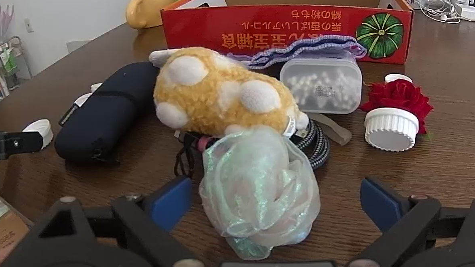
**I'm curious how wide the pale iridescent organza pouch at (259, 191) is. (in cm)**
5.7 cm.

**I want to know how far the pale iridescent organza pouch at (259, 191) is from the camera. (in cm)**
12.7 cm.

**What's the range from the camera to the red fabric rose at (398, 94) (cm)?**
22.3 cm.

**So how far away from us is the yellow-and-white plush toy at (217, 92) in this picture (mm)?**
183 mm.

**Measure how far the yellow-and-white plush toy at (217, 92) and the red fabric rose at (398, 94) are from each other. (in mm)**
138 mm.

